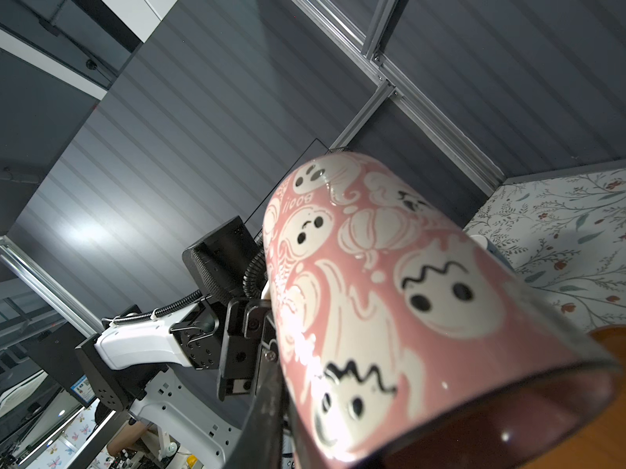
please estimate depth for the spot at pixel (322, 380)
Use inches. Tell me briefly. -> From where the picture was taken, the spot at pixel (322, 380) is about 2.4 inches away.
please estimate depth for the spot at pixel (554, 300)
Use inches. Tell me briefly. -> From where the picture was taken, the spot at pixel (554, 300) is about 13.7 inches away.
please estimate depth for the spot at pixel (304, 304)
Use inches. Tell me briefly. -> From where the picture was taken, the spot at pixel (304, 304) is about 3.0 inches away.
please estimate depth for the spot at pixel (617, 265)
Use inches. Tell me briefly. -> From where the picture was taken, the spot at pixel (617, 265) is about 12.4 inches away.
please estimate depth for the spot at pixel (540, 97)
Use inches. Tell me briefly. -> From where the picture was taken, the spot at pixel (540, 97) is about 18.2 inches away.
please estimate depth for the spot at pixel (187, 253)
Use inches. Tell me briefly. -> From where the picture was taken, the spot at pixel (187, 253) is about 9.1 inches away.
